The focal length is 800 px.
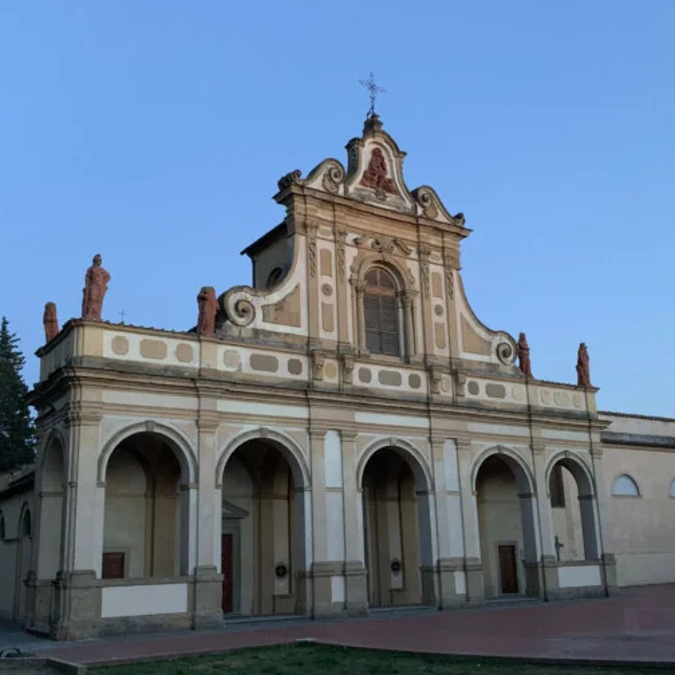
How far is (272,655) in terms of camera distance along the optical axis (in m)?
13.8

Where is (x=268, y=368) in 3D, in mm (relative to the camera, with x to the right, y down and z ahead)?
(-1937, 886, 22406)

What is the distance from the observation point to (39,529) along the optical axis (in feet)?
65.8

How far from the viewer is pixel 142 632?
18289mm

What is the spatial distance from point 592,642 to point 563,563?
13.5 m

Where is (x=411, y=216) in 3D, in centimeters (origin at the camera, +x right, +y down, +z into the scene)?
(246, -402, 2677)

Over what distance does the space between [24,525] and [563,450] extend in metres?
18.0

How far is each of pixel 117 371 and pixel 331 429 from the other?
6.58 metres

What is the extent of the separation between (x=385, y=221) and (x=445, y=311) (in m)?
3.61

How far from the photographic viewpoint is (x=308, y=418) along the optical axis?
22.6 metres

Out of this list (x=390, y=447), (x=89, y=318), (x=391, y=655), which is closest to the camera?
(x=391, y=655)

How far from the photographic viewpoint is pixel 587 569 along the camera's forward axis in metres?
27.5

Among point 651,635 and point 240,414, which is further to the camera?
point 240,414

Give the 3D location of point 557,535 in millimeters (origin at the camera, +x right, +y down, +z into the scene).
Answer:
(8642, 7758, 31535)

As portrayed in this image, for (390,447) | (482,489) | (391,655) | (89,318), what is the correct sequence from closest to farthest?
(391,655)
(89,318)
(390,447)
(482,489)

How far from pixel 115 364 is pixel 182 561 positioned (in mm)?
5164

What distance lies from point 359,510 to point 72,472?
324 inches

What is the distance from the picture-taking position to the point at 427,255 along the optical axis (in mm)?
26998

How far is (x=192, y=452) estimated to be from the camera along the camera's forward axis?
20384mm

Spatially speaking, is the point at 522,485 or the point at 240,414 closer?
the point at 240,414

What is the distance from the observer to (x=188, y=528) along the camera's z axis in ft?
64.7

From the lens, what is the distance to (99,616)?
1791 centimetres

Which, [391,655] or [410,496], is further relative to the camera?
[410,496]
